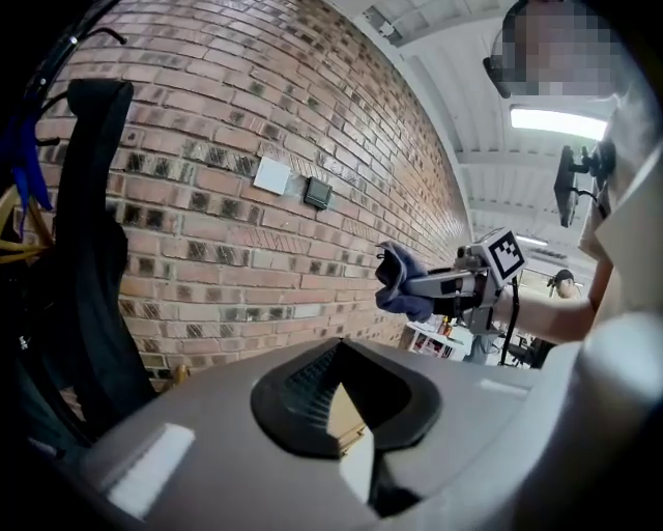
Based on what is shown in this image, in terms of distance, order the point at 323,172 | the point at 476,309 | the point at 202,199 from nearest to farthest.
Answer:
the point at 476,309 → the point at 202,199 → the point at 323,172

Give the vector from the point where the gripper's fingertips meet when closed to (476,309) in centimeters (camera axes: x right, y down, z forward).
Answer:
(19.9, 1.2, 6.9)

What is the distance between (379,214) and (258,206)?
0.54 metres

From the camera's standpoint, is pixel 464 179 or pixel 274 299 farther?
pixel 464 179

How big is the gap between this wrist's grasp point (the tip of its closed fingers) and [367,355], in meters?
0.03

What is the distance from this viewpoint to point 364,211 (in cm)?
63.8

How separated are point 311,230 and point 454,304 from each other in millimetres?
439

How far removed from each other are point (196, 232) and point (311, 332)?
54.0 cm

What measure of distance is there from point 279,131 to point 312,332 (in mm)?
727

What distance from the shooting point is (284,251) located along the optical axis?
0.47 m

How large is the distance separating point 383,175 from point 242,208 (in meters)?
0.63

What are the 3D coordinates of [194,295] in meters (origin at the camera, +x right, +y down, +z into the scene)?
(-0.373, 0.081, 0.330)

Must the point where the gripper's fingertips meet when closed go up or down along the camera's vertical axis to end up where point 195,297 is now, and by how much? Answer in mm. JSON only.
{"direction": "down", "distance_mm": 33}

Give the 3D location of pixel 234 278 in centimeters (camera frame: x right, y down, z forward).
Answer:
(-27.9, 3.8, 39.2)

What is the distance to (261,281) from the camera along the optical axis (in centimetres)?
44.5

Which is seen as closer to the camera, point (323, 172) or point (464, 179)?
point (323, 172)

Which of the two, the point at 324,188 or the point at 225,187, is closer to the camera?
the point at 225,187

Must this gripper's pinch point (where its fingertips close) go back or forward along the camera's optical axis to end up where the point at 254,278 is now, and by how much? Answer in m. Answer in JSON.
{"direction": "forward", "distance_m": 0.319}

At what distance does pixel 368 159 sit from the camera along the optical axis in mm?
583

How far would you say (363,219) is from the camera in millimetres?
649

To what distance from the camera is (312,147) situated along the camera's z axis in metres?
0.43

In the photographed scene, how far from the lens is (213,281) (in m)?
0.36

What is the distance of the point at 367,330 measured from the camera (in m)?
0.91

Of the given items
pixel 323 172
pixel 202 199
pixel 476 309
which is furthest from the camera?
pixel 323 172

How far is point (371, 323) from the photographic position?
0.92 metres

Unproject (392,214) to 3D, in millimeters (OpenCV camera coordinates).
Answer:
(302, -267, 774)

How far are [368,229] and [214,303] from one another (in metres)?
0.64
